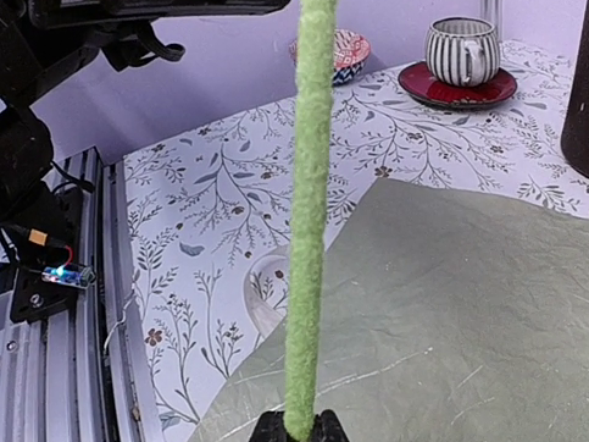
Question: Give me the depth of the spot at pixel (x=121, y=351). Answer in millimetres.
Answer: 276 millimetres

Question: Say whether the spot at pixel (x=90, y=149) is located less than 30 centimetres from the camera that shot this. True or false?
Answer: false

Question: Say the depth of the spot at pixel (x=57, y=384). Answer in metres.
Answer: 0.255 metres

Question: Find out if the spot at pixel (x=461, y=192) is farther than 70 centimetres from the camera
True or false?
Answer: false

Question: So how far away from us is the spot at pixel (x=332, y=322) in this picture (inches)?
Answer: 9.9 inches

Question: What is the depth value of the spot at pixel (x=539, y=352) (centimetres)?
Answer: 21.2 centimetres

